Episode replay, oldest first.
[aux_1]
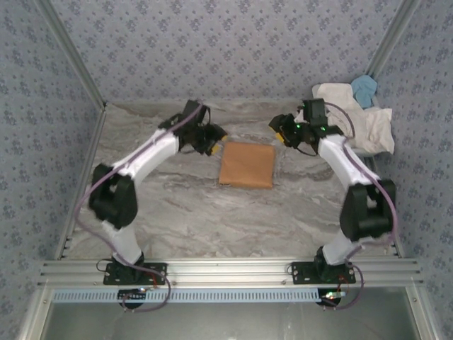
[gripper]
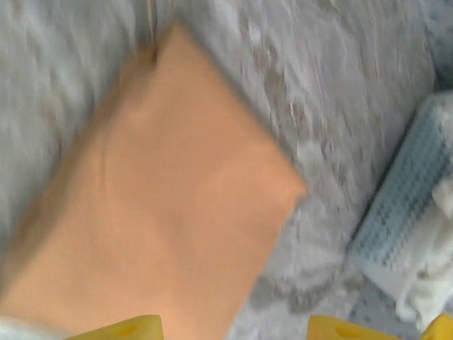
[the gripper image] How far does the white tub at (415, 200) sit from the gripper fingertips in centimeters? 43.7cm
